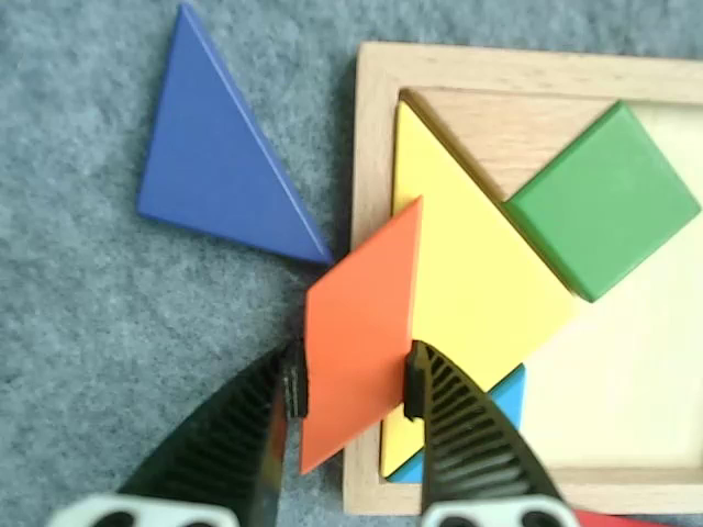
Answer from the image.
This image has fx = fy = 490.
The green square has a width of four centimetres.
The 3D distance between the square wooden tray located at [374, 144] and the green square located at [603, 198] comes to six centimetres.
